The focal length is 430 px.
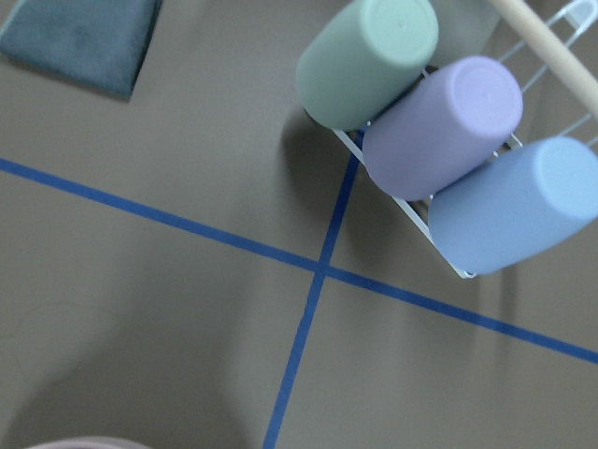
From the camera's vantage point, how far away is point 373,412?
37.4cm

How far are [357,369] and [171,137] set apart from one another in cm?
26.8

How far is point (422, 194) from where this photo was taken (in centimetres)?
33.3

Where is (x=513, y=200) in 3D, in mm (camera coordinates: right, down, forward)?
(131, -14, 265)

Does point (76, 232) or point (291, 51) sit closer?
point (76, 232)

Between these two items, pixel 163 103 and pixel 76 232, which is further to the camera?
pixel 163 103

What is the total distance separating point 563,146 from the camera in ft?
0.848

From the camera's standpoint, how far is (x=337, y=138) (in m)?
0.413

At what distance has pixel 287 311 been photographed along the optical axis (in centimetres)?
38.1

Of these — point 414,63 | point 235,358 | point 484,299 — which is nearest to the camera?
point 414,63

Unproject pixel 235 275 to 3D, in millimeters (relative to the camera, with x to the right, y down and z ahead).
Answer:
(-57, 46, 382)

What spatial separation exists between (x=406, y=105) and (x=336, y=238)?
0.486 ft

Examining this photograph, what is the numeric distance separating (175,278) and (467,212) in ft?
0.801

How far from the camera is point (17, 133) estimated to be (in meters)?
0.385

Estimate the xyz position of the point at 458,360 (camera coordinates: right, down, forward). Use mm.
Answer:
(142, 123, 388)

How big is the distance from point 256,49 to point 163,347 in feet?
0.948

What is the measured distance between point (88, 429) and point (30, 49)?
0.334m

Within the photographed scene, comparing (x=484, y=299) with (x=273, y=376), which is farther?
(x=484, y=299)

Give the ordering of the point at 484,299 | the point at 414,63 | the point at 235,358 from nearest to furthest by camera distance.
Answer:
the point at 414,63 < the point at 235,358 < the point at 484,299

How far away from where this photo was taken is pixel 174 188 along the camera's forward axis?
39.0 cm

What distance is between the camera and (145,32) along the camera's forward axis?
39.7 centimetres

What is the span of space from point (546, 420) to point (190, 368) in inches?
12.57

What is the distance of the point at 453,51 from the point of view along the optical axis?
35.8 cm
